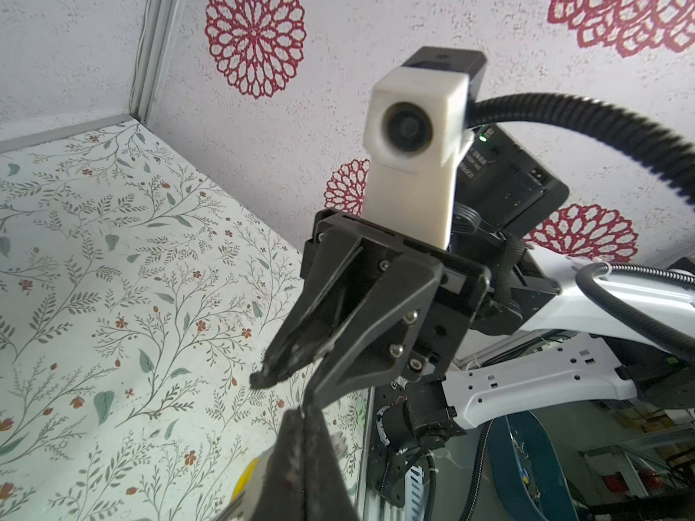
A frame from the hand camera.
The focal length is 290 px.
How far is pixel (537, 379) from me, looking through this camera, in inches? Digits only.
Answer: 16.3
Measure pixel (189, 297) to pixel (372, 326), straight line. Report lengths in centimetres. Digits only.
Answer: 40.7
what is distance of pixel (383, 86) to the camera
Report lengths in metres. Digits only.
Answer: 0.118
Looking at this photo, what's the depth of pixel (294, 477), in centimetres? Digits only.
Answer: 6.5
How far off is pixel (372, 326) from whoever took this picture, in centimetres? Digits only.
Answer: 12.5
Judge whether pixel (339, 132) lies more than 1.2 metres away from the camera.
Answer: Nope
